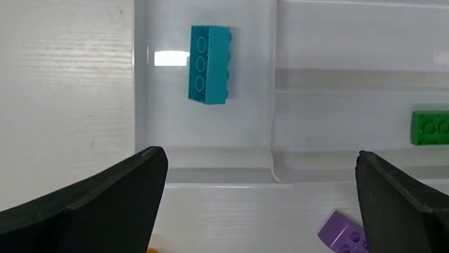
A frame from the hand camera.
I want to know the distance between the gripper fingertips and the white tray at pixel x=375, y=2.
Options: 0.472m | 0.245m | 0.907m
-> 0.245m
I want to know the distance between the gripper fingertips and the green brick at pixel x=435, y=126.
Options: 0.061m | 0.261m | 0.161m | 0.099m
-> 0.261m
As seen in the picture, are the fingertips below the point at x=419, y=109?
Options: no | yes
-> yes
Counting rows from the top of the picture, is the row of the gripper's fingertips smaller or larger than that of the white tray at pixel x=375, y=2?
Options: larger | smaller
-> larger
